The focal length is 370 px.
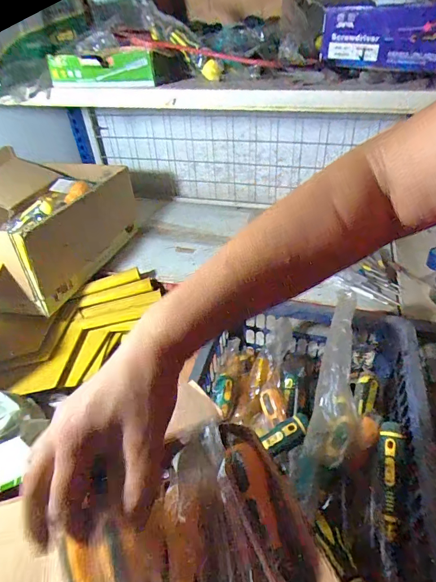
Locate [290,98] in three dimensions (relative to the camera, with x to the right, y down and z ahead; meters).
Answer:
(0.106, -0.284, 0.541)

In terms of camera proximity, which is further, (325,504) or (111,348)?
(111,348)

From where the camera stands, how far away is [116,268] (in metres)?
0.810

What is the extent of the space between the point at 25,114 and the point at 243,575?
961 millimetres

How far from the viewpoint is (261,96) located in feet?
1.790

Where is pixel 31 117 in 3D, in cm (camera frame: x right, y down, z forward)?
(-43.5, -40.6, 85.8)

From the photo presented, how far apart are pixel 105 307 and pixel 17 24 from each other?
0.489 metres

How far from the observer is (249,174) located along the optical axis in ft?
3.498

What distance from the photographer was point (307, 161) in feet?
3.294

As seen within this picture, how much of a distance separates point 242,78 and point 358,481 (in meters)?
0.607

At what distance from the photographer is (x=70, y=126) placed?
918mm

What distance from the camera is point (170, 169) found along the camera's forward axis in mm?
1080

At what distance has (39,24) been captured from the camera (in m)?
0.566

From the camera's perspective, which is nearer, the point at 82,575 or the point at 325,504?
the point at 82,575

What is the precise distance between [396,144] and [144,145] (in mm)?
879

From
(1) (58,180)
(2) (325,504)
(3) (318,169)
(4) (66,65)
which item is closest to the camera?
(2) (325,504)

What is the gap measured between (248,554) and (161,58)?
0.652 meters

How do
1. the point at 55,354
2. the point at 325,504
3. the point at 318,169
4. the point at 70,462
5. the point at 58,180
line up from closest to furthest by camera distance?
the point at 70,462, the point at 325,504, the point at 55,354, the point at 58,180, the point at 318,169

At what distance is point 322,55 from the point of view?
0.541 metres

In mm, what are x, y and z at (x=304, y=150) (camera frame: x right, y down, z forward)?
(233, -377, 987)

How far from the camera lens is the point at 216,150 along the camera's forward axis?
1035 millimetres

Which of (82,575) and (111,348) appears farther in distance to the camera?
(111,348)

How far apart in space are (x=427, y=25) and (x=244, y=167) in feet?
2.047
